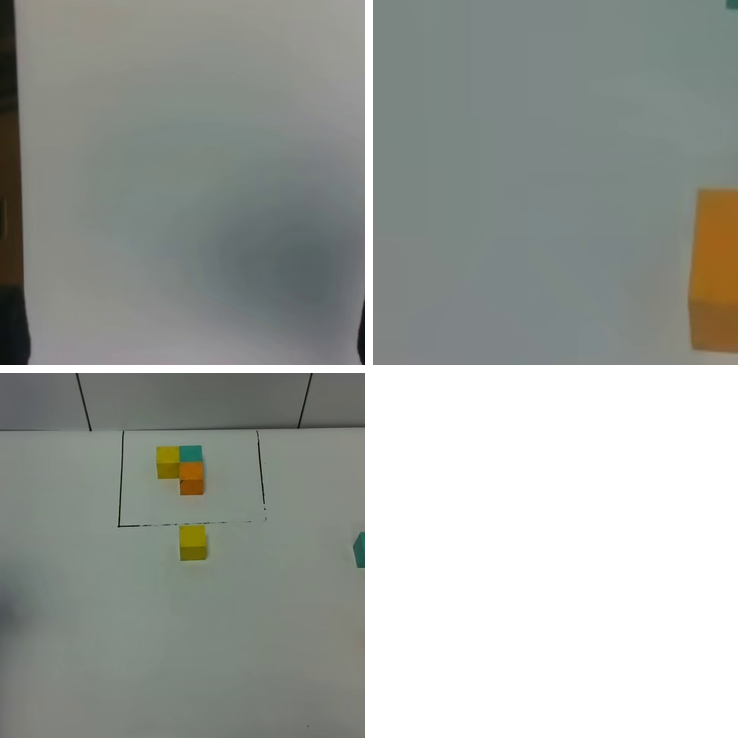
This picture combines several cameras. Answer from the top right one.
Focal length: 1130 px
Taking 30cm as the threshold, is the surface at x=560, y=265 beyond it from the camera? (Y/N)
Y
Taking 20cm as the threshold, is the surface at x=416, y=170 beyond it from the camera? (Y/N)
Y
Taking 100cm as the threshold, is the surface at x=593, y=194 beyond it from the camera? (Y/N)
N
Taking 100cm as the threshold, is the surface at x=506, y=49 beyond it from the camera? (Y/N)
N
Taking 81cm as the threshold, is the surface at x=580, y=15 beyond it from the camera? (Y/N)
N
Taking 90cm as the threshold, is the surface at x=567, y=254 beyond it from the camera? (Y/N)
N
